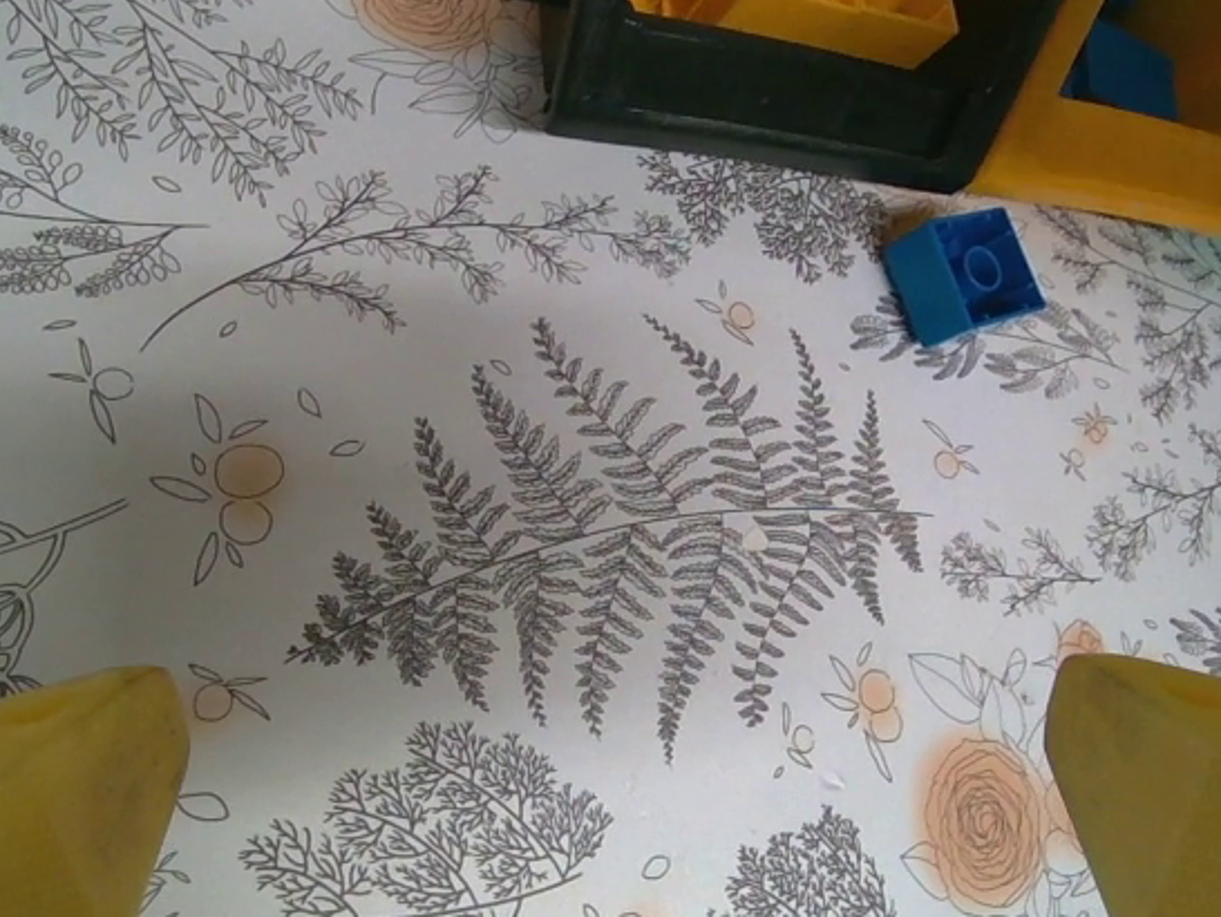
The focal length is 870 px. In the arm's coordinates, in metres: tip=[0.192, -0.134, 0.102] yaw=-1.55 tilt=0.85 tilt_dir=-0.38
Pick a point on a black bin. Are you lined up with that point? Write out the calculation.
Black bin: at (638, 79)
Spot straight below the gripper: (425, 686)
Error right in the image ≈ 0.031 m
Error up in the image ≈ 0.124 m
Image right, in the arm's axes = (cos(yaw), sin(yaw)) = (cos(-1.55), sin(-1.55)) = (0.021, -1.000)
Image up, in the arm's axes = (-sin(yaw), cos(yaw)) = (1.000, 0.021)
Move = error right × image right + error up × image up = 0.031 × (0.021, -1.000) + 0.124 × (1.000, 0.021) = (0.125, -0.028) m
New position = tip + move = (0.192, -0.134) + (0.125, -0.028) = (0.317, -0.162) m
Distance to move = √(0.125² + (-0.028)²) = 0.128 m
Lined up (within 0.02 m)? 0.128 ≥ 0.02, so no
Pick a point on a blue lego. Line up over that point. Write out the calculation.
Blue lego: at (960, 273)
Spot straight below the gripper: (425, 686)
Error right in the image ≈ 0.136 m
Error up in the image ≈ 0.104 m
Image right, in the arm's axes = (cos(yaw), sin(yaw)) = (cos(-1.55), sin(-1.55)) = (0.021, -1.000)
Image up, in the arm's axes = (-sin(yaw), cos(yaw)) = (1.000, 0.021)
Move = error right × image right + error up × image up = 0.136 × (0.021, -1.000) + 0.104 × (1.000, 0.021) = (0.107, -0.134) m
New position = tip + move = (0.192, -0.134) + (0.107, -0.134) = (0.299, -0.268) m
Distance to move = √(0.107² + (-0.134)²) = 0.171 m
Already lined up (within 0.02 m)? 0.171 ≥ 0.02, so no
